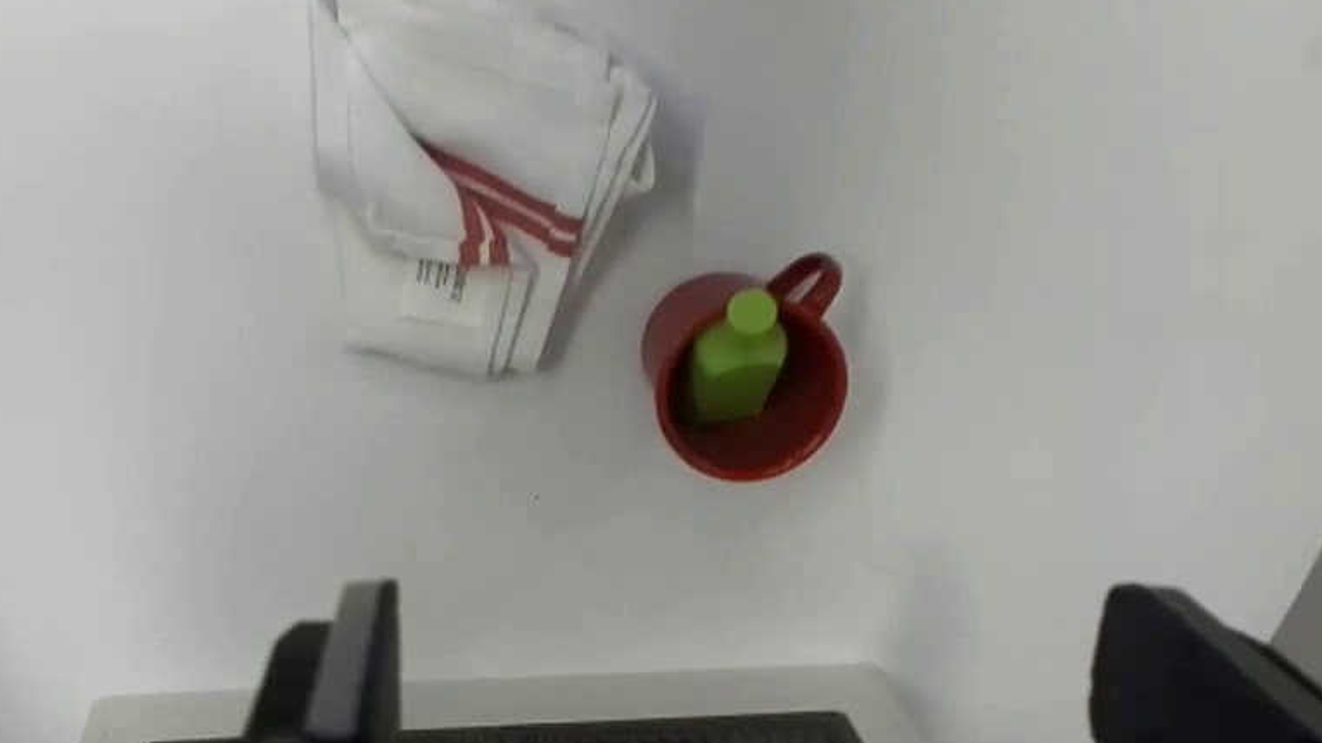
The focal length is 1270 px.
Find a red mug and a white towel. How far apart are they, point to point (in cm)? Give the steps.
Red mug: pixel (742, 451), depth ≈ 61.7 cm
White towel: pixel (479, 106), depth ≈ 59.7 cm
Difference in the image plane ≈ 20.6 cm
Depth difference = 61.7 − 59.7 = 2.0 cm
Total distance = √(difference in the image plane² + depth difference²) = √(20.6² + 2.0²) = 20.7 cm
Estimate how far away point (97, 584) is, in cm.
70.0
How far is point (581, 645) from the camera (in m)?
0.725
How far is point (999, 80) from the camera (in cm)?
60.5
